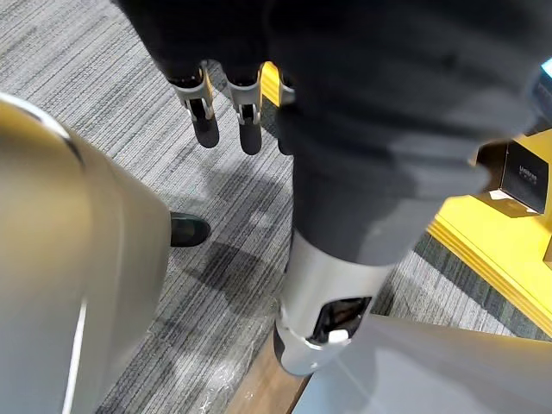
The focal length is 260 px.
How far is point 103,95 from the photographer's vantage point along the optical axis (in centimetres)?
56.5

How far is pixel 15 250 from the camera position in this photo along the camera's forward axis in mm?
114

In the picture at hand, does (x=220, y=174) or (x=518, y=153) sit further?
(x=220, y=174)

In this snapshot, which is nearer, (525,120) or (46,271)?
(525,120)

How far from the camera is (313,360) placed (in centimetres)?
10.3

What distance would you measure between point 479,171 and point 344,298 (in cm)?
5.0

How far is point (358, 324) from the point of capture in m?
0.090

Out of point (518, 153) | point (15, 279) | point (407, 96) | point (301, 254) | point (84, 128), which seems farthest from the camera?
point (84, 128)

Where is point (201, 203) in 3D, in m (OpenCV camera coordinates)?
(-0.175, -0.025, 0.554)

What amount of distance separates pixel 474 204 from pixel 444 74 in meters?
0.425

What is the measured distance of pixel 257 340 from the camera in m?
0.543

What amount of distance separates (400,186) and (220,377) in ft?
1.907

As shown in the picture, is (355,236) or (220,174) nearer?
(355,236)

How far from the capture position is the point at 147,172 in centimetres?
54.4

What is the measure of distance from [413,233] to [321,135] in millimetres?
37

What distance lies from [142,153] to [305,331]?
0.576m

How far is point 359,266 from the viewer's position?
0.074 m

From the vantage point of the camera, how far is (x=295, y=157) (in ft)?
0.232

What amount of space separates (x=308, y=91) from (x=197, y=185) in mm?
535

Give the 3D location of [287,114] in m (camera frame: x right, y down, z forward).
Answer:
(0.001, -0.026, 0.068)

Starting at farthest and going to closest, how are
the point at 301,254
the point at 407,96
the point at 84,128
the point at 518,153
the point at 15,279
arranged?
the point at 84,128
the point at 518,153
the point at 15,279
the point at 301,254
the point at 407,96

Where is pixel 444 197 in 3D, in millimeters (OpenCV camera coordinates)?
(39, -4, 64)

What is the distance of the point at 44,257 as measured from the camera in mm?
120
